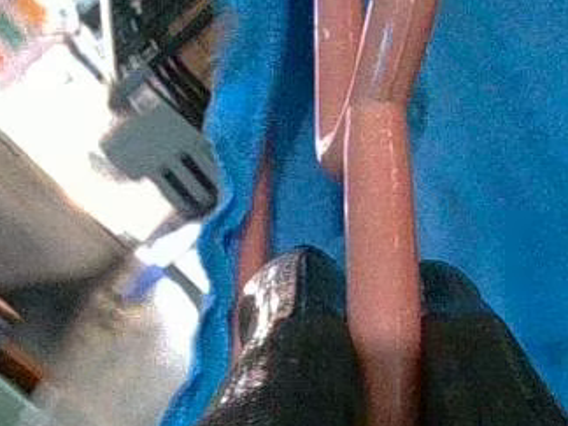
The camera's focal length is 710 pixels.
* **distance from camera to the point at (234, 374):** 6.9 centimetres.
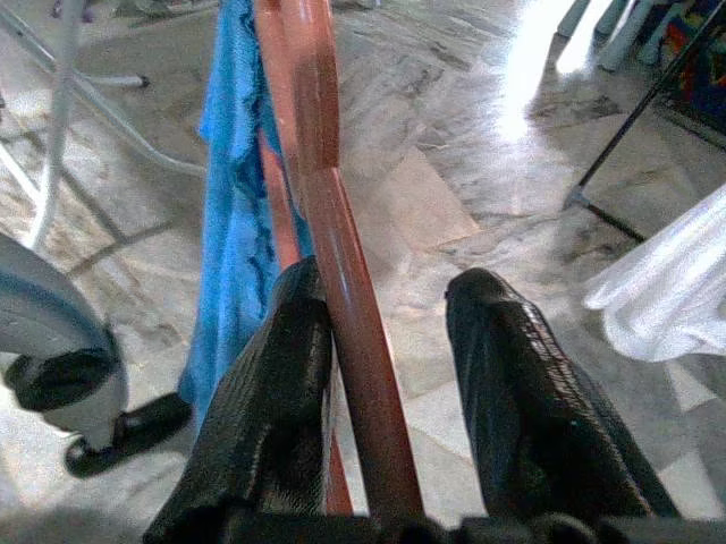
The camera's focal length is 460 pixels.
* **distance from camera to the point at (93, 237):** 92.0 centimetres.
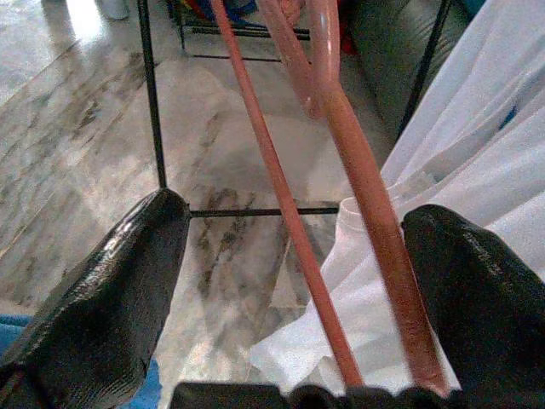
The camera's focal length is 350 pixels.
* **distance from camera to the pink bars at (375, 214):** 9.2 centimetres.
